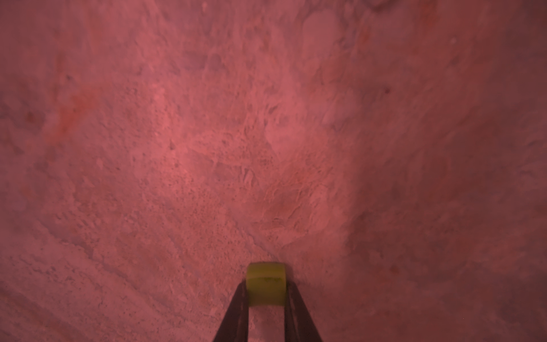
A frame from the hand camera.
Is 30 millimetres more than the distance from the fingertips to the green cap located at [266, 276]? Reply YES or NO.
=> YES
